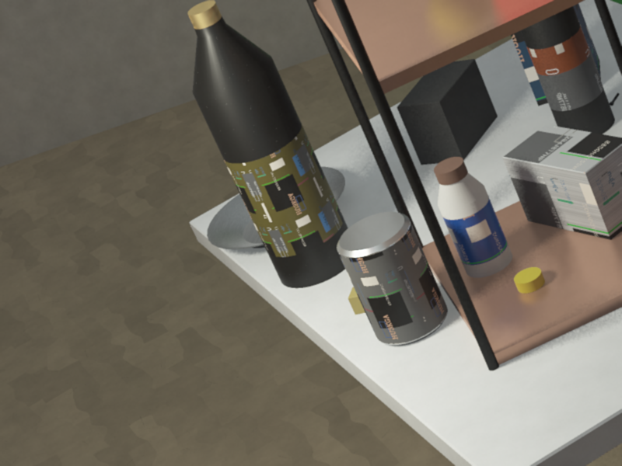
Depth-wise, the can near (393, 278) or the point at (515, 36): which comes first?
The can near (393, 278)
distance camera the box near (570, 180)
6.4 ft
How much distance separates the camera from the point at (389, 429)?
11.4 ft
Estimate the distance between the camera and the bottle near (266, 151).
6.8 ft
What's the camera depth reading for the point at (427, 138)?
7.5 ft
Less than 20 ft between the lens and the point at (552, 117)?
Yes
What's the distance to the point at (203, 74) from the camera position?
6.8 ft
